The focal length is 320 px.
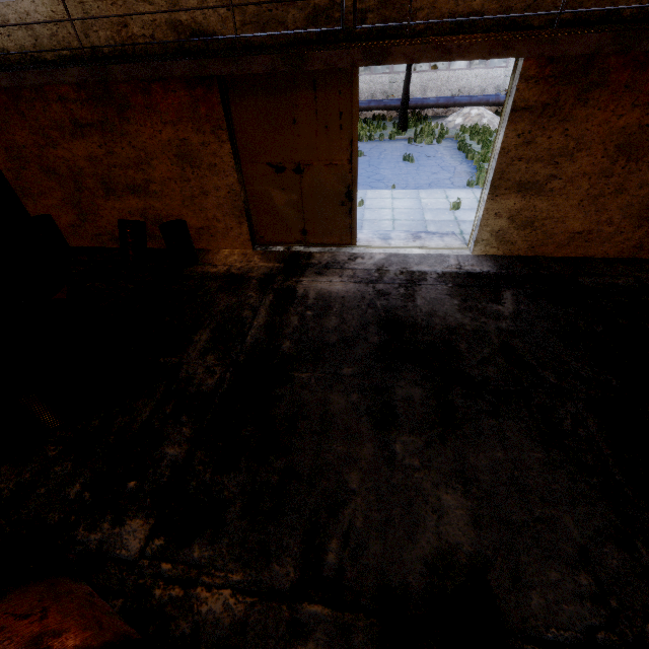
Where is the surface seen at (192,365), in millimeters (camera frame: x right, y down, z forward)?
(-2270, 704, 5566)

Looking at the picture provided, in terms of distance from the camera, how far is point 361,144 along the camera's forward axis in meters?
19.0

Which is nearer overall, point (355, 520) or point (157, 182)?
point (355, 520)

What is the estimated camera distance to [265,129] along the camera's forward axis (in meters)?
7.05

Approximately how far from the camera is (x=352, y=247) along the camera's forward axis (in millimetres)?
8508

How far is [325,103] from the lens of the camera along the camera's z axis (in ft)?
21.7

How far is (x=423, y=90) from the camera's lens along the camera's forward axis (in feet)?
79.2

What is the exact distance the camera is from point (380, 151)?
1753 cm

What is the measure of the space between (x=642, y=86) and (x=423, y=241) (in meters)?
4.65

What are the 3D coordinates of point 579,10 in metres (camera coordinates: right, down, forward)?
(2.69, -3.31, 3.42)

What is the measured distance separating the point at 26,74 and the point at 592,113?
30.1 feet

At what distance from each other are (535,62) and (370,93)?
23202mm

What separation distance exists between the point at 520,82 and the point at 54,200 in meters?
11.0

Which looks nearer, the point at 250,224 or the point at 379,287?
the point at 379,287

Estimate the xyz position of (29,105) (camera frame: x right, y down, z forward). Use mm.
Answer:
(-6468, -4798, 7125)

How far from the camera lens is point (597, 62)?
17.8 feet

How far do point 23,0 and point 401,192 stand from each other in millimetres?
10844

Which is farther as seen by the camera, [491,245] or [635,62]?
[491,245]

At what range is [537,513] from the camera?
358cm

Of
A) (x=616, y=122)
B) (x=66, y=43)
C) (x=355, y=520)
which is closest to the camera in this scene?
(x=355, y=520)

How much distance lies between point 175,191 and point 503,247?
26.3 feet

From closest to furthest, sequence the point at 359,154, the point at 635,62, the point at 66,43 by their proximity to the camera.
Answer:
the point at 635,62
the point at 66,43
the point at 359,154

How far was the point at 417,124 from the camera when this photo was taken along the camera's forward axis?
71.2 ft
